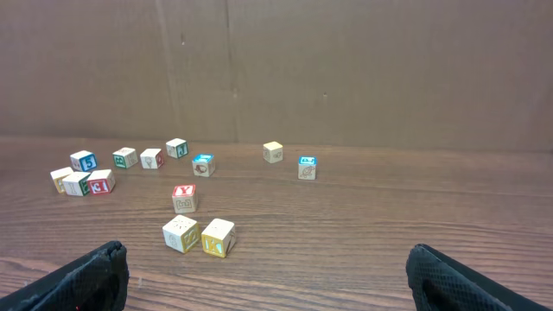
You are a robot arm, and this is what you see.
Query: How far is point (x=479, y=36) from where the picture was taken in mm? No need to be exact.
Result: 499
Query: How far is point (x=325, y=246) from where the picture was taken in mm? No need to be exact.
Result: 346
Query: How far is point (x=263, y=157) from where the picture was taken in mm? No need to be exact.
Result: 577
